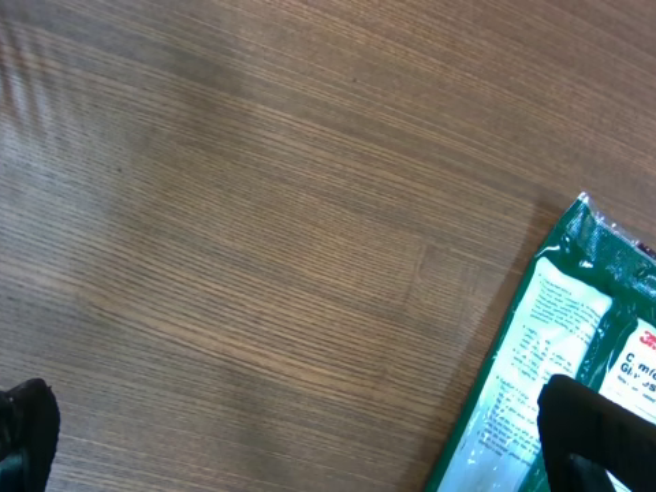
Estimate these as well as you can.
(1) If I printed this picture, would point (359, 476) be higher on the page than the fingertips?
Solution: No.
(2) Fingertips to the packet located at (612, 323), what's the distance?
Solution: Approx. 255 millimetres.
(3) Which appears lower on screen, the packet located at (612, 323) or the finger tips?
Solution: The finger tips.
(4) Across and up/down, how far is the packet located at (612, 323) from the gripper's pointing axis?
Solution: Right 186 millimetres, down 88 millimetres.
